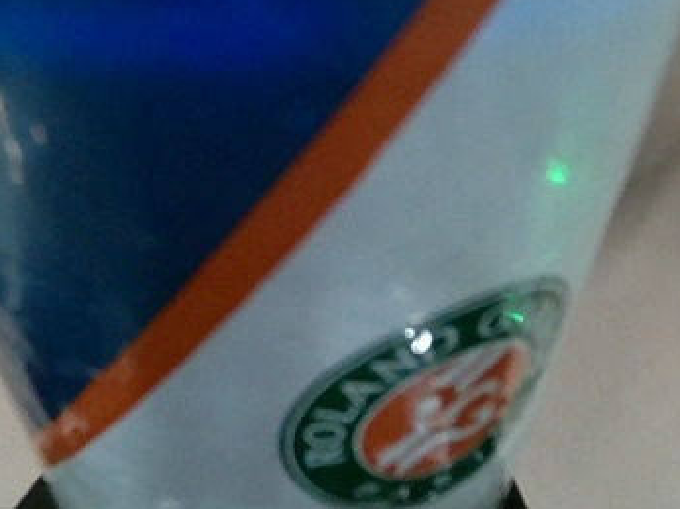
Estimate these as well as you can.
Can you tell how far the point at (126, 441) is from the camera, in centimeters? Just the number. 9.7
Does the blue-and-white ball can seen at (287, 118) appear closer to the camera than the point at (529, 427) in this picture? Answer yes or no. Yes
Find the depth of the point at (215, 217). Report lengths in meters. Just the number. 0.085
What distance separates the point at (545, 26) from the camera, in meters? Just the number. 0.112
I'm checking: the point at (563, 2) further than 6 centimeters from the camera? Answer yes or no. Yes
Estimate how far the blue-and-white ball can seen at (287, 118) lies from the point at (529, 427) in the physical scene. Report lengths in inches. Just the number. 5.3
